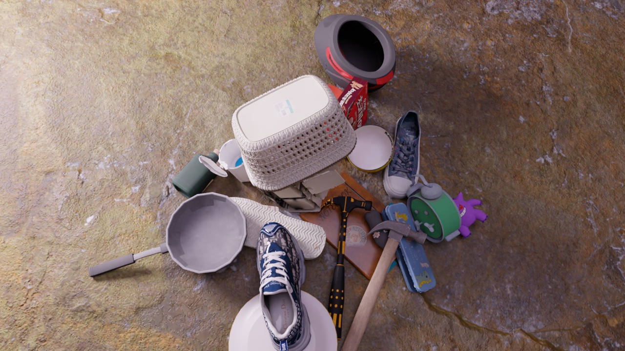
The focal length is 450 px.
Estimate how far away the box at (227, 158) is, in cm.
101.9
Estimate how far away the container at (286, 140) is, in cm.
91.6
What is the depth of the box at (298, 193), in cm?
99.7
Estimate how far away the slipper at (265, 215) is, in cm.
101.9
